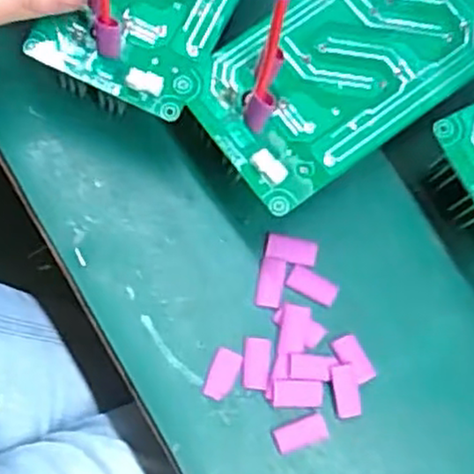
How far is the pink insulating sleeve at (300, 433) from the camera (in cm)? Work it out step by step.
Edges: (275, 445), (326, 424)
Real size: about 2.7 cm
Size in the image = sqrt((326 - 275)^2 + (445 - 424)^2) = 55 px
Focal length: about 700 px
Distance = focal length * real size / size in the image = 700 * 2.7 / 55 = 34.4 cm
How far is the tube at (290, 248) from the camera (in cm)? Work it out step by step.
Edges: (265, 245), (317, 255)
Real size: about 2.7 cm
Size in the image = sqrt((317 - 265)^2 + (255 - 245)^2) = 53 px
Distance = focal length * real size / size in the image = 700 * 2.7 / 53 = 35.7 cm
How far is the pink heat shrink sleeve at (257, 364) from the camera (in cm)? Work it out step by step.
Edges: (259, 338), (255, 390)
Real size: about 2.6 cm
Size in the image = sqrt((259 - 255)^2 + (390 - 338)^2) = 52 px
Distance = focal length * real size / size in the image = 700 * 2.6 / 52 = 35.0 cm
